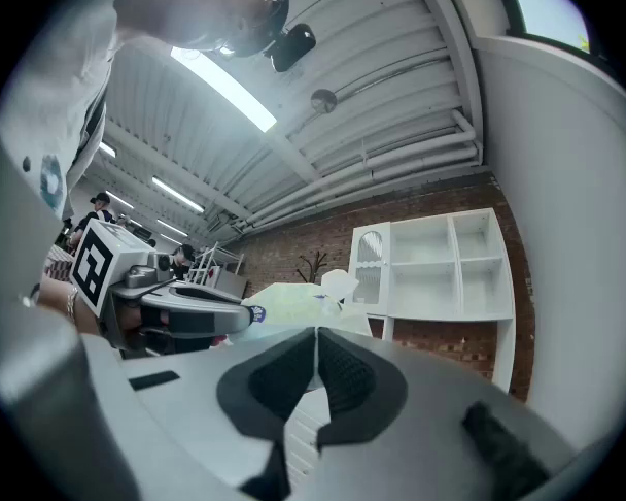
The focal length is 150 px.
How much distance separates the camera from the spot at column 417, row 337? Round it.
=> 3 ft
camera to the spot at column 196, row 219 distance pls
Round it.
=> 12 ft
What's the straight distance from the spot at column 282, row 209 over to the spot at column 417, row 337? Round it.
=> 7 ft
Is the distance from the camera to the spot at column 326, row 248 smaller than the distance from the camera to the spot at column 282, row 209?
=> Yes
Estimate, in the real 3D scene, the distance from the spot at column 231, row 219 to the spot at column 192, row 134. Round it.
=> 7 ft
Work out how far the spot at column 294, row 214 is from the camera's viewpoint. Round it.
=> 8 ft
